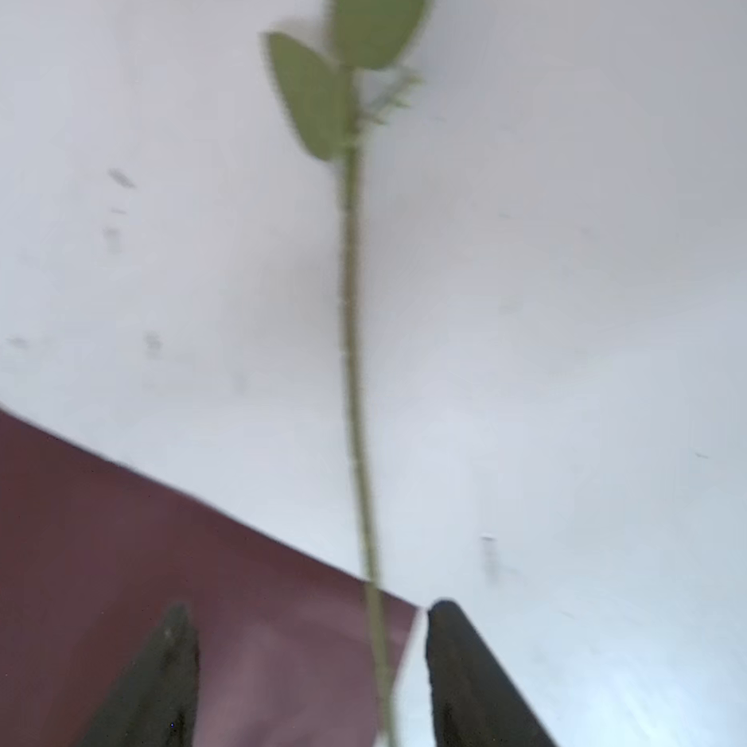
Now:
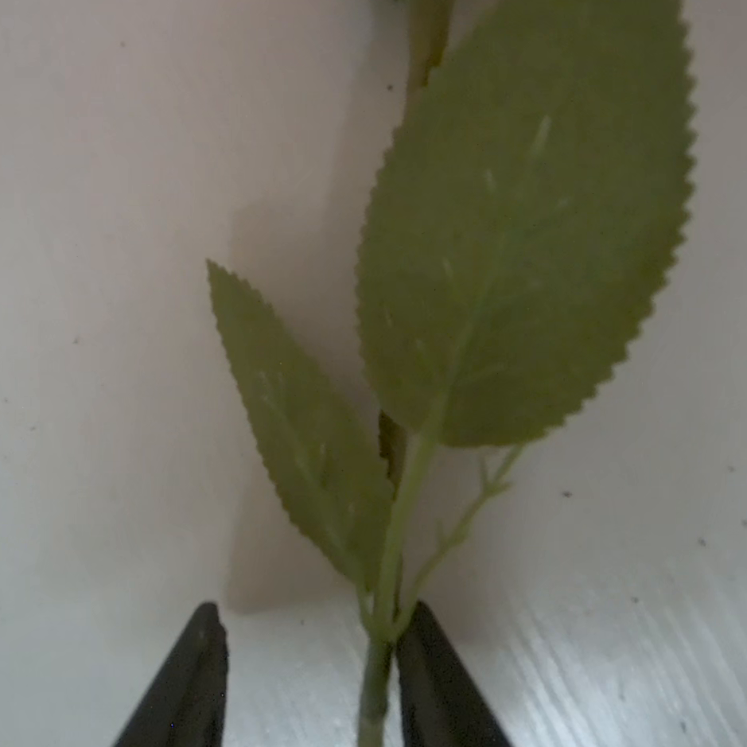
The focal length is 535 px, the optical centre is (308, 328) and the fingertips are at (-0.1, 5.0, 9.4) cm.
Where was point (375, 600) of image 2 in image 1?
[336, 150]
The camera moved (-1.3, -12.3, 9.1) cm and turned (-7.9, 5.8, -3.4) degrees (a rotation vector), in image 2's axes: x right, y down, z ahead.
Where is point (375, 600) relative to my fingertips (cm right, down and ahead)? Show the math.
Match in image 1: (336, 150)
Lens distortion: small
Corrected for the turn = (336, 150) rotated by (7.9, -5.8, 3.4) degrees = (295, 64)
Disparity in y = 64 − 600 = -536 px
Pixels from centre = 64 − 328 = -264 px
Depth = (focal length × move down − pixels from centre × move ahead) / disparity = (535 × (-12.3) − (-264) × 9.1) / (-536) = (-6580.5 − (-2402.4)) / (-536) = -4178.1 / (-536) = 7.8 cm
Right of the camera ≈ 1.0 cm
Down from the camera ≈ 3.7 cm
From the fingertips = (right, down, depth) − fingertips = (1.0, 3.7, 7.8) − (-0.1, 5.0, 9.4) = (1.1, -1.3, -1.6) cm
Between the fingers? no
